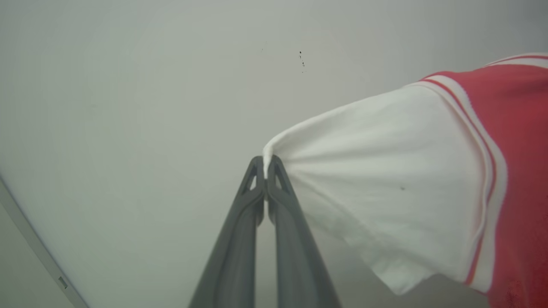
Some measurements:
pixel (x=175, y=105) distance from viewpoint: 49.3 centimetres
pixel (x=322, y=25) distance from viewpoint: 47.4 centimetres
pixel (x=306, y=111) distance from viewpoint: 50.9 centimetres
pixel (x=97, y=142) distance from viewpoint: 50.1 centimetres
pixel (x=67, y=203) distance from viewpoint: 52.8 centimetres
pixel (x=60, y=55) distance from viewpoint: 45.3 centimetres
